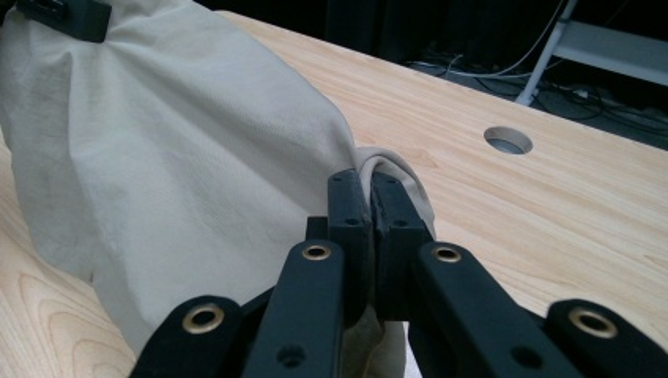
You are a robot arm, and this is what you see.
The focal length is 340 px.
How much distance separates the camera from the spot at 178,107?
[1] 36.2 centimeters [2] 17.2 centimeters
[2]
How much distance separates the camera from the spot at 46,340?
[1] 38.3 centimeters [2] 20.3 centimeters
[2]
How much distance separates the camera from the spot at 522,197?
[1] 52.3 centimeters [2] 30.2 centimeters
[2]
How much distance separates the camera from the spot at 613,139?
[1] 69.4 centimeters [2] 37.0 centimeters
[2]
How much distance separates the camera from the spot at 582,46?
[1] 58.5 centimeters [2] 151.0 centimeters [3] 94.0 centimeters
[2]
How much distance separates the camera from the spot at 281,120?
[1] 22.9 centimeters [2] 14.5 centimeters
[2]
